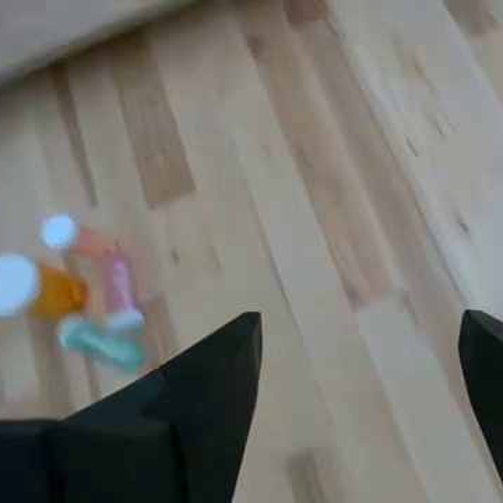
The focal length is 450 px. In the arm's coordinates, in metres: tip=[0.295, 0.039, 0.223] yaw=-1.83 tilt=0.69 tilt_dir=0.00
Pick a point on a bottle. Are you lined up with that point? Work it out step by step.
Bottle: pixel (21, 285)
Where the gripper would land if lowered straight down: (400, 374)
Gap right in the picture ≈ -0.260 m
Gap up in the picture ≈ 0.058 m
Picture right, in the arm's axes = (cos(yaw), sin(yaw)) = (cos(-1.83), sin(-1.83)) = (-0.256, -0.967)
Picture up, in the arm's axes = (-sin(yaw), cos(yaw)) = (0.967, -0.256)
Move = gap right × picture right + gap up × picture up = -0.260 × (-0.256, -0.967) + 0.058 × (0.967, -0.256) = (0.123, 0.237) m
Target = tip + move = (0.295, 0.039) + (0.123, 0.237) = (0.418, 0.276) m
Length of the move = √(0.123² + 0.237²) = 0.267 m
Lined up (within 0.02 m)? 0.267 ≥ 0.02, so no
